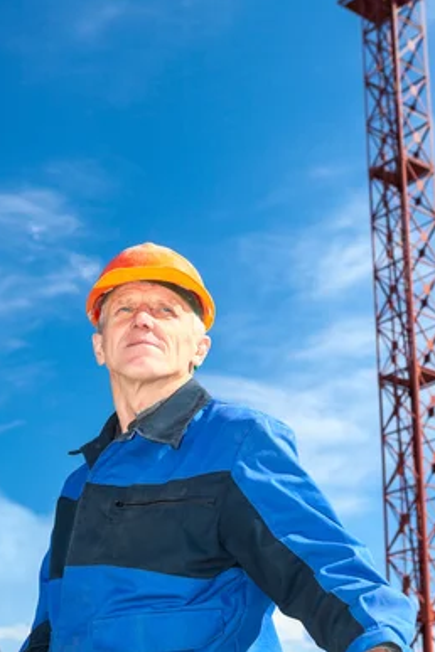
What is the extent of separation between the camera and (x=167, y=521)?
2.14 meters

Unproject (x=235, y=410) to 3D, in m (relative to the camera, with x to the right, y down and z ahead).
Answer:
(0.04, 0.19, 2.31)

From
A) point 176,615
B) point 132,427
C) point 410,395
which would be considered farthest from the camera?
point 410,395

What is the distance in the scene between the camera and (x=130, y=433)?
2.38 meters

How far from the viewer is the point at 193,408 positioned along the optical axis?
7.71 feet

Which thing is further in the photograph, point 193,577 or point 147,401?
point 147,401

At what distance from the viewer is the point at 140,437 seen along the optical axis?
236 cm

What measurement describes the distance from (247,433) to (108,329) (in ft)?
1.88

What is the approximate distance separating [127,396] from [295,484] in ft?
1.94

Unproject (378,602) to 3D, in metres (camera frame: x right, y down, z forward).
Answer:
(0.28, 0.48, 1.82)

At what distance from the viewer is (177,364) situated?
256 cm

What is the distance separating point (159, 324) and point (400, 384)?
26.3m

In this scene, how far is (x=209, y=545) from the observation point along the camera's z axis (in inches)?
83.2

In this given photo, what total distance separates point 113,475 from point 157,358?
1.15 feet

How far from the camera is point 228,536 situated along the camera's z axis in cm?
211

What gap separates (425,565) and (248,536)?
2528cm

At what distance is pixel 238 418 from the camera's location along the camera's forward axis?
2246 mm

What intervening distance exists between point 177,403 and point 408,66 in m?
32.0

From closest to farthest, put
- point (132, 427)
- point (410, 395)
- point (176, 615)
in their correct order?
point (176, 615)
point (132, 427)
point (410, 395)

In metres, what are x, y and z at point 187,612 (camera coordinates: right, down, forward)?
(-0.06, 0.56, 2.03)

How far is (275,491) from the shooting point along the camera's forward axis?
2080mm

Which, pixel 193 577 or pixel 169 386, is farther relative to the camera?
pixel 169 386
